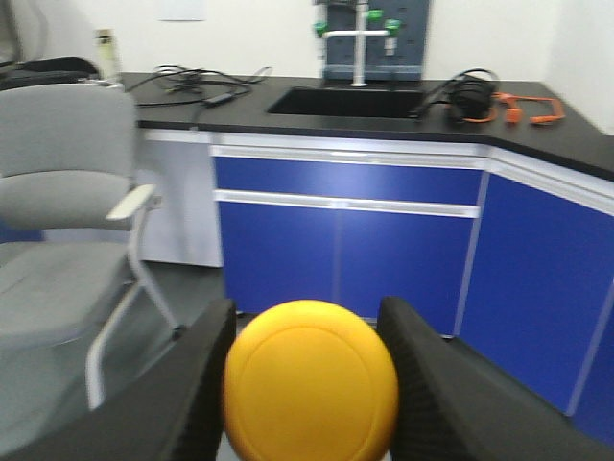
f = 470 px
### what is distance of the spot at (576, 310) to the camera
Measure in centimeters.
117.2 cm.

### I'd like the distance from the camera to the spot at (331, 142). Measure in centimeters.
134.0 cm.

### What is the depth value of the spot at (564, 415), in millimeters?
1285 mm.

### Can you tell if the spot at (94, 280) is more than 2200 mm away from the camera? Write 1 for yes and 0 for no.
0

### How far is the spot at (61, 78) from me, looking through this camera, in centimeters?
143.5 cm.

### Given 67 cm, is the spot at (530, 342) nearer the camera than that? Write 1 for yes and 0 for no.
0

